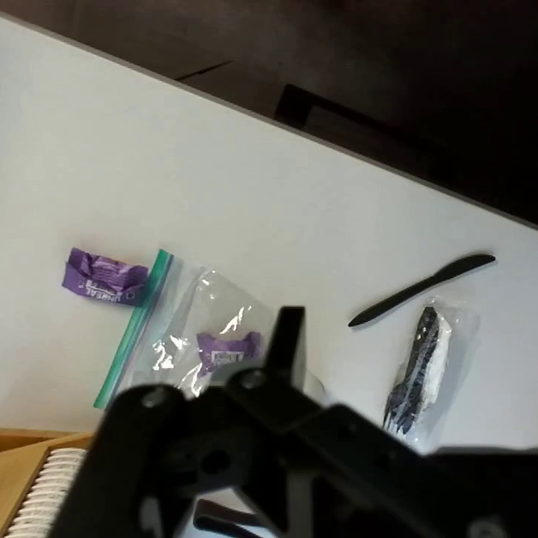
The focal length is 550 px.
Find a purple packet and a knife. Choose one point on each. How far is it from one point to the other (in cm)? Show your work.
Purple packet: pixel (102, 279), depth ≈ 51.5 cm
Knife: pixel (474, 260), depth ≈ 54.9 cm
Gap across the image ≈ 35.7 cm
Depth gap = 54.9 - 51.5 = 3.4 cm
Straight-line distance = sqrt(gap across the image^2 + depth gap^2) = sqrt(35.7^2 + 3.4^2) = 35.9 cm
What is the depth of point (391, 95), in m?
1.35
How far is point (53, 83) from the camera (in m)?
0.46
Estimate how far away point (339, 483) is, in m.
0.08
